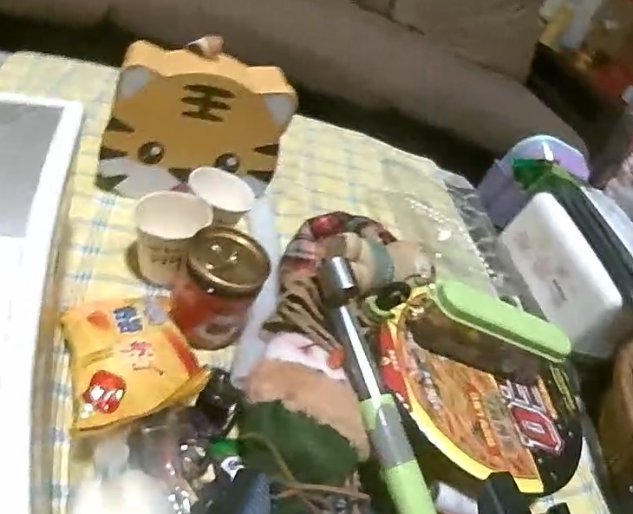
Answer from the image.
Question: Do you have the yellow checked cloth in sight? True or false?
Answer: True

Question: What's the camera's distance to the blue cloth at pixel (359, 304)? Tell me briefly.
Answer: I'd need a view that shows the blue cloth, and this one doesn't.

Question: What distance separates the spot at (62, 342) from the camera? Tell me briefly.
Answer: I'd say 0.270 m.

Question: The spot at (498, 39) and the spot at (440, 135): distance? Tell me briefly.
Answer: Estimated: 0.601 m.

